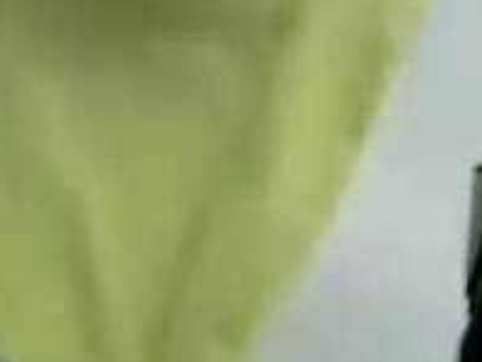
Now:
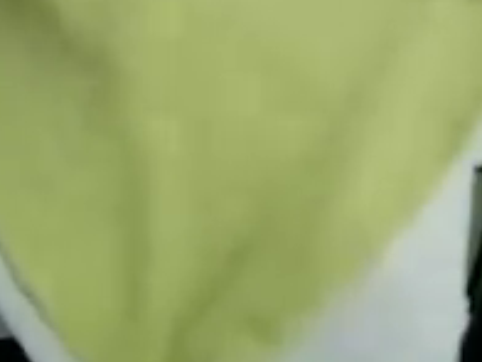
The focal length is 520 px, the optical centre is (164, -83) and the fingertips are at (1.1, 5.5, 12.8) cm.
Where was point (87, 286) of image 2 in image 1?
[47, 334]
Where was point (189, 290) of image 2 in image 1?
[148, 315]
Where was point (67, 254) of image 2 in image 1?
[19, 307]
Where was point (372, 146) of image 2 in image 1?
[281, 143]
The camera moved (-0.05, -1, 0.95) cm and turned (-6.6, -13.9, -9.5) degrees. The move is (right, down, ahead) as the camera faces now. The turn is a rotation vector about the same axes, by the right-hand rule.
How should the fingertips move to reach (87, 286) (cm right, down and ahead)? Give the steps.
Match in image 1: (47, 334)
Lens distortion: too large to triangulate
Depth ≈ 14.8 cm
Right of the camera ≈ -2.7 cm
Down from the camera ≈ 13.0 cm
Offset = (right, down, depth) - fingertips = (-2.7, 13.0, 14.8) - (1.1, 5.5, 12.8) = (-3.8, 7.5, 2.0) cm
Between the fingers? no
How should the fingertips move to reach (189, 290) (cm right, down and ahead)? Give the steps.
Match in image 1: (148, 315)
Lens distortion: large, but it mostly cancels out here
Corrected for the turn = (148, 315) rotated by (6.6, 13.9, 9.5) degrees = (215, 232)
Parallax in y = 232 - 290 = -58 px
Pixels from centre = 232 - (-83) = 315 px
Depth = (focal length × move down - pixels from centre × move ahead) / parallax = (520 × (-1) - 315 × 0.95) / (-58) = (-520 - 299.25) / (-58) = -819.25 / (-58) = 14.1 cm
Right of the camera ≈ 0.8 cm
Down from the camera ≈ 12.4 cm
Offset = (right, down, depth) - fingertips = (0.8, 12.4, 14.1) - (1.1, 5.5, 12.8) = (-0.3, 6.9, 1.3) cm
Between the fingers? no
